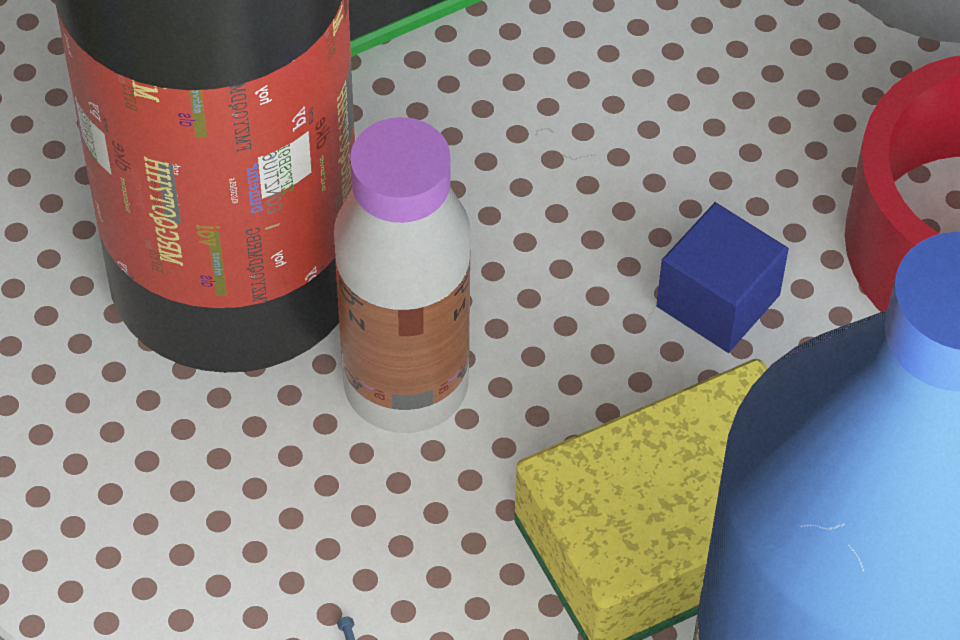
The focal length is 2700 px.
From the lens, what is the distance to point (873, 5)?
39.37 inches

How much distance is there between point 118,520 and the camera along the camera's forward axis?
884 mm

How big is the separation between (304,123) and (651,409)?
14.7 centimetres

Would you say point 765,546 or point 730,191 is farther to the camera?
point 730,191

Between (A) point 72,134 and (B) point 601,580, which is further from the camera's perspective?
(A) point 72,134

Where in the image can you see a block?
[721,277]

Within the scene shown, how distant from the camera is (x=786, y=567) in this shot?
1.997ft

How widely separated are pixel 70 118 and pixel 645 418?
252 millimetres

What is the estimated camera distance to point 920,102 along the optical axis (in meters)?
0.93

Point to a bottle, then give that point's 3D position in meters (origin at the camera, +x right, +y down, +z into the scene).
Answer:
(403, 279), at (-0.023, -0.012, 0.828)

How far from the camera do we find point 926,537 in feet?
1.93

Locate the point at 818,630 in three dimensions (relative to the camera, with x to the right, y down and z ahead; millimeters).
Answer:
(77, 70, 612)

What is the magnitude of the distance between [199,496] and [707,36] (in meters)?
0.26

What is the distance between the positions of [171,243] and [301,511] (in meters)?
0.10

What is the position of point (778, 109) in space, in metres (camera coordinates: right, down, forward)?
(0.108, -0.076, 0.980)

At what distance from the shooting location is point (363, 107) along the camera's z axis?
0.98 metres

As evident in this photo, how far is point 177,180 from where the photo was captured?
2.705 ft

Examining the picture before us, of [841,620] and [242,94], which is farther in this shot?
[242,94]

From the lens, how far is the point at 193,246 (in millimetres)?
854
